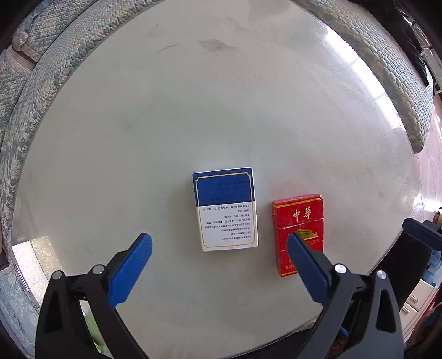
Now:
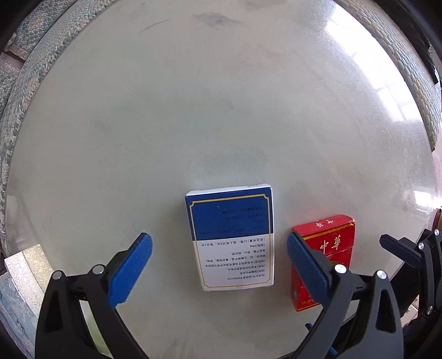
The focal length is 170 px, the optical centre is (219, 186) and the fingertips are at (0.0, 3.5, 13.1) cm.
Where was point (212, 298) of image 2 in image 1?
[209, 260]
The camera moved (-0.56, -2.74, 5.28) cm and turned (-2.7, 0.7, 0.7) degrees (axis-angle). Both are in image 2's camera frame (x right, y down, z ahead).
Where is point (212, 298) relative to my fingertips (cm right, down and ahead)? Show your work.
Same point in image 1: (209, 260)
Lens distortion: too large to triangulate
Depth ≈ 14.9 cm
Right of the camera ≈ -0.7 cm
Down from the camera ≈ 11.7 cm
From the fingertips = (right, down, depth) - fingertips = (-0.7, 11.7, 14.9) - (0.0, 3.5, 13.1) = (-0.7, 8.2, 1.8) cm
Between the fingers? no
